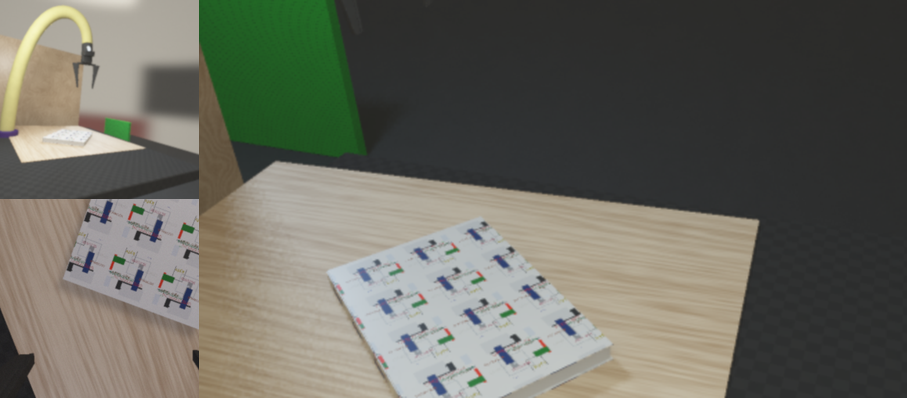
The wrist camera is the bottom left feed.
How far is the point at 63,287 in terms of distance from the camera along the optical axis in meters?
0.38

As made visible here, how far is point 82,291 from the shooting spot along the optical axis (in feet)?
1.26

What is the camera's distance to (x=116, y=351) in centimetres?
39.3

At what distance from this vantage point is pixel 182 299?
1.186 ft

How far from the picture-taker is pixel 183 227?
348 millimetres

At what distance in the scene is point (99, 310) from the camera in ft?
1.26

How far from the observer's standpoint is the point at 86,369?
1.310 feet
